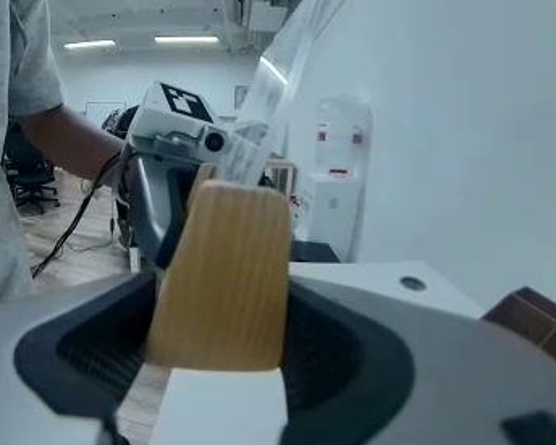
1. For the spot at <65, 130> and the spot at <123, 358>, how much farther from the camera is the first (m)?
0.161 metres.
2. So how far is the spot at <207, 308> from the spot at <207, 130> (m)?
0.159 metres.
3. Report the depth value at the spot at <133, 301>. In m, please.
0.083 metres.
